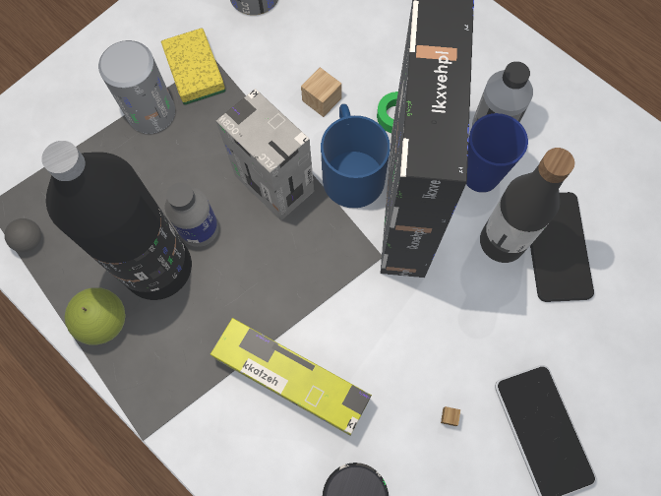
**dist the phone at (545, 432) to the ball at (23, 235)?**
66.9 cm

**Given 200 cm, is the phone at (545, 432) nearer the camera than that?**
yes

**Estimate how far from the lens the ball at (23, 235) is.**
82.3 cm

**Which one is farther, camera-wise: point (282, 96) or the box at (291, 376)?**
point (282, 96)

